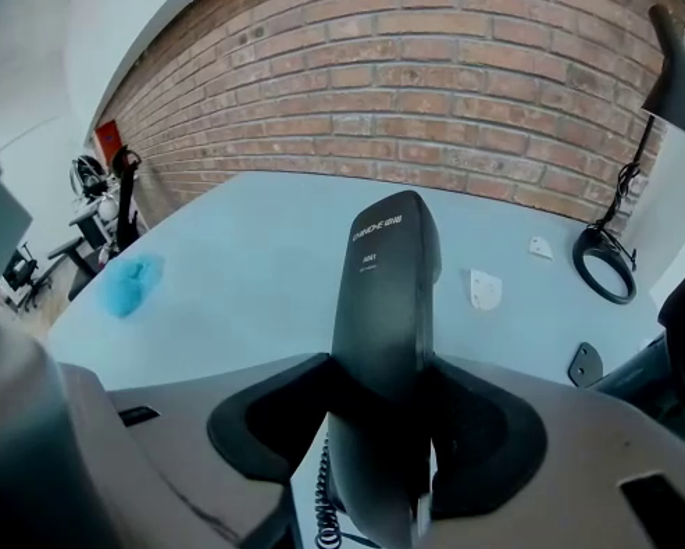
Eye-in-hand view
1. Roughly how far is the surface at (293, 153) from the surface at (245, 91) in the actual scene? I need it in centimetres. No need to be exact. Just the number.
28
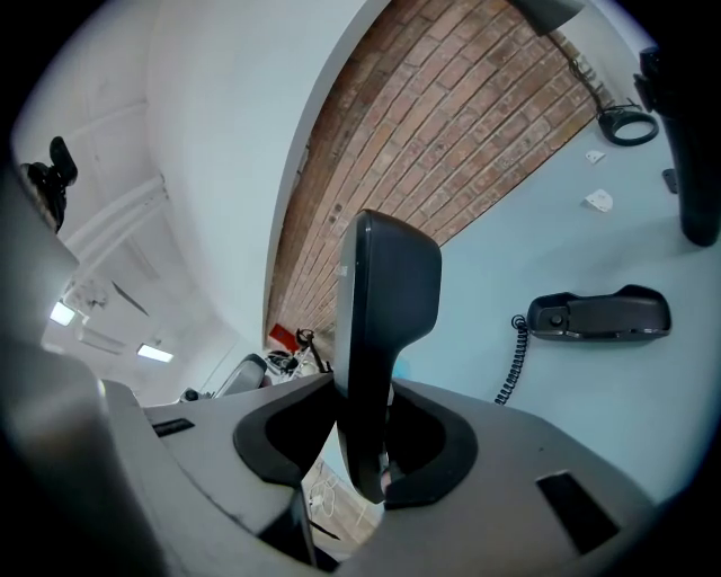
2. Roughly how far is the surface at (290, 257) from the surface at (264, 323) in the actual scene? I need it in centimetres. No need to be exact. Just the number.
156
